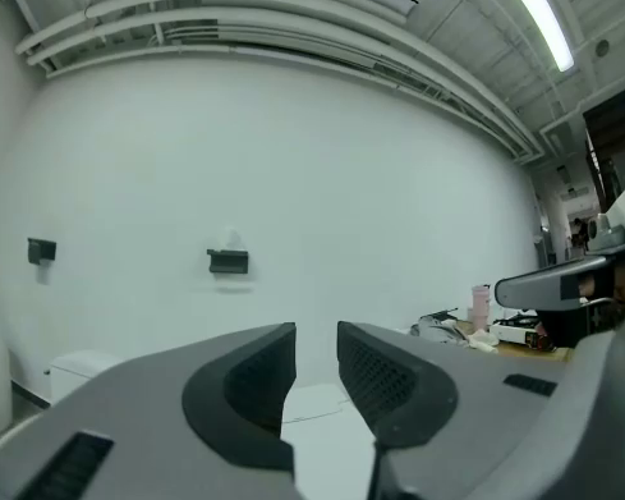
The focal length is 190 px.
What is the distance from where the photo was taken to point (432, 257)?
3.921 ft

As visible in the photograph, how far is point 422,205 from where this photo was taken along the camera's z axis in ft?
4.02

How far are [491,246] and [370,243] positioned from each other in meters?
1.44

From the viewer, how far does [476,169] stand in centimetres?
155.0

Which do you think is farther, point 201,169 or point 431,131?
point 431,131

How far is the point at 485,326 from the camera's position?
0.79 metres

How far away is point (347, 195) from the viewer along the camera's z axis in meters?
1.07

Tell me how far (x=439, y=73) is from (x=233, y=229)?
6.590 feet

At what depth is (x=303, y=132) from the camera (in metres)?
1.04

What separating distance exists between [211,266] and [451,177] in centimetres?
189.6

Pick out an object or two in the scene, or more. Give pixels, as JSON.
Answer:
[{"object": "lid", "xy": [320, 444]}]

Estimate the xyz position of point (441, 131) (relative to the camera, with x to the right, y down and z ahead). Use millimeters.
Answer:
(1278, -1152, 1465)

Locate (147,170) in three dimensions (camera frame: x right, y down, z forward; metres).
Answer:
(-0.870, -0.395, 0.780)

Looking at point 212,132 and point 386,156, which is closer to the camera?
point 212,132

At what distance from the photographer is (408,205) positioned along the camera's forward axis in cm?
118.8

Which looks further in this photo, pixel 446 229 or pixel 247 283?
pixel 446 229

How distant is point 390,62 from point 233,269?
193.0 cm

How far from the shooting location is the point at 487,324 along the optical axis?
791 mm
